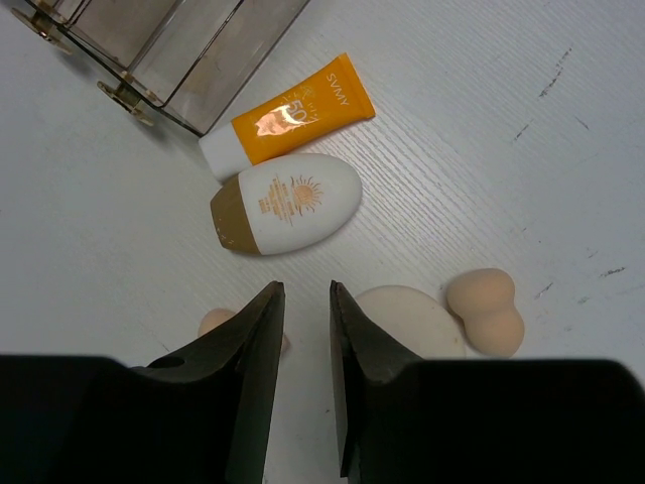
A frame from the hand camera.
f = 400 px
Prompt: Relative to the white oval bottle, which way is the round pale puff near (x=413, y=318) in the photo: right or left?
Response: Right.

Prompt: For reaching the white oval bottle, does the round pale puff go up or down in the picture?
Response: Up.

